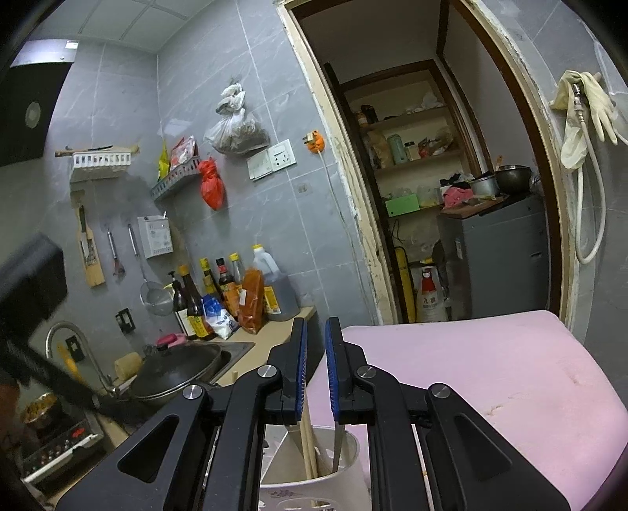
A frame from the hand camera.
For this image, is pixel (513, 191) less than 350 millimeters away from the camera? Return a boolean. false
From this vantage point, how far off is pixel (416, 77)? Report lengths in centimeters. about 143.1 centimeters
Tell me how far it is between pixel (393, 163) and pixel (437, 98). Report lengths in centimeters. about 72.4 centimeters
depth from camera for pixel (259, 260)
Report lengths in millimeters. about 759 millimeters
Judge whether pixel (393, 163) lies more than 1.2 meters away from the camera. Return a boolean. true
